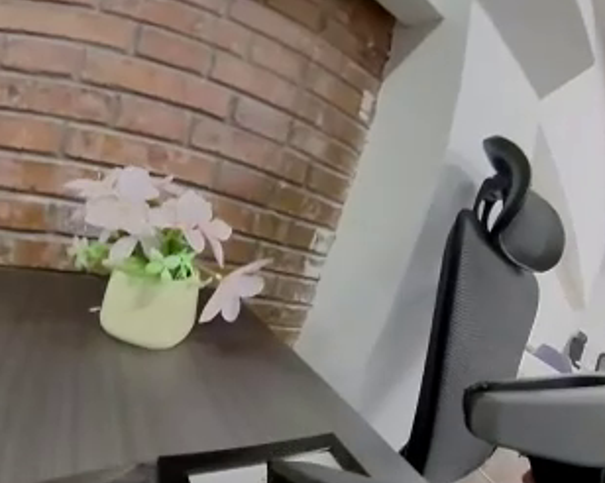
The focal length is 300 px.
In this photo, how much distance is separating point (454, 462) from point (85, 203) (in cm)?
69.8

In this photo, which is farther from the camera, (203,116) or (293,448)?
(203,116)

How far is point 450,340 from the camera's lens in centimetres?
34.5

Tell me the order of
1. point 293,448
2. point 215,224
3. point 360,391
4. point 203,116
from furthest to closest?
point 360,391 → point 203,116 → point 215,224 → point 293,448

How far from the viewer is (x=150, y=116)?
41.4 cm

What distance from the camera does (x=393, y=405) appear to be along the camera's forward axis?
0.585m

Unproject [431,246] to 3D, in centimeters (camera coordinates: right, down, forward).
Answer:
(23.4, 0.3, 55.5)

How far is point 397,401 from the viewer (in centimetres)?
58.8

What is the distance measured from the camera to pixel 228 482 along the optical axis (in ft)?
0.476

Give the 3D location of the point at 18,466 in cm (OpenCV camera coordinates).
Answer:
(-15.2, 12.1, 8.2)

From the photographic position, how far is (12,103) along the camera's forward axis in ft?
0.940

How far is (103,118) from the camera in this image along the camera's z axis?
37.2 centimetres

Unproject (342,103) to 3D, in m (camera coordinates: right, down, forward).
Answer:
(0.089, -0.282, 0.624)

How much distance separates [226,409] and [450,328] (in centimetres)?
27.3

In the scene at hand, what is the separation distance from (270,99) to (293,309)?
42.9cm

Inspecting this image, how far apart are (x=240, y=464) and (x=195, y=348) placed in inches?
6.49

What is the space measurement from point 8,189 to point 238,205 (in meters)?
0.377

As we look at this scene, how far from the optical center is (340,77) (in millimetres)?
610

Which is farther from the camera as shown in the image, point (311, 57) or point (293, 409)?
point (311, 57)

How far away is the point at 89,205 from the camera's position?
0.760 ft

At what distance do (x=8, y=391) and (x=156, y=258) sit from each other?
158 mm

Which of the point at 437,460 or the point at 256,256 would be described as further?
the point at 256,256

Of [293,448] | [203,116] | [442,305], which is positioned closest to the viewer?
[293,448]
